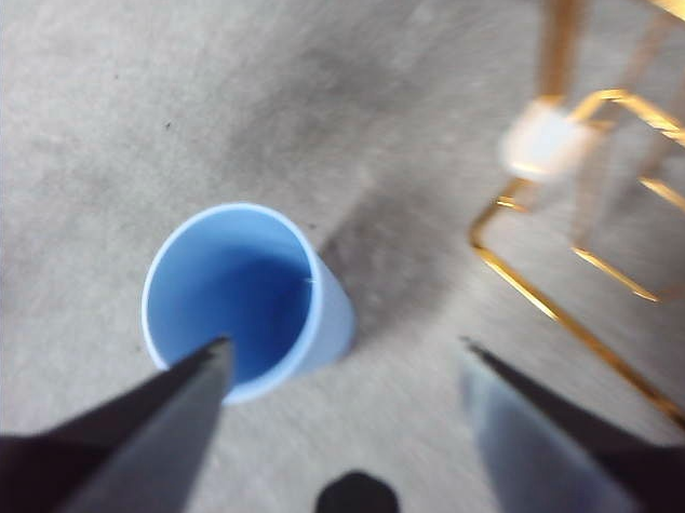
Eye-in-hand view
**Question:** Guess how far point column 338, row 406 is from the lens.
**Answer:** 28.8cm, roughly.

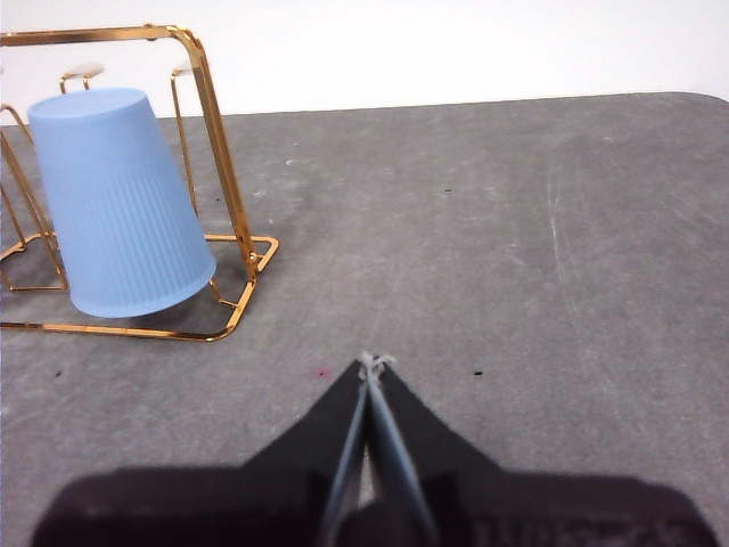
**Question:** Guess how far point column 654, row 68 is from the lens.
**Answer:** 69.3cm, roughly.

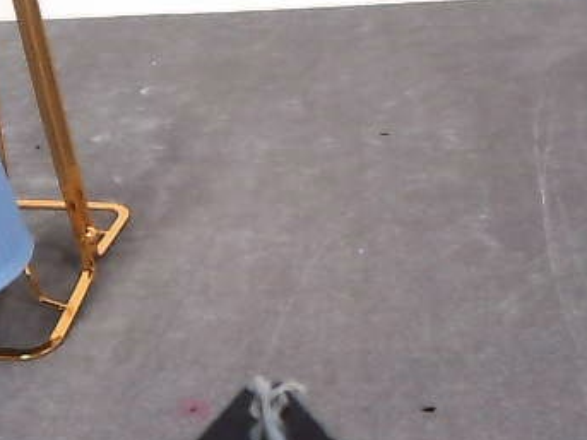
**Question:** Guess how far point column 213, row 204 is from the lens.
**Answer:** 42.5cm, roughly.

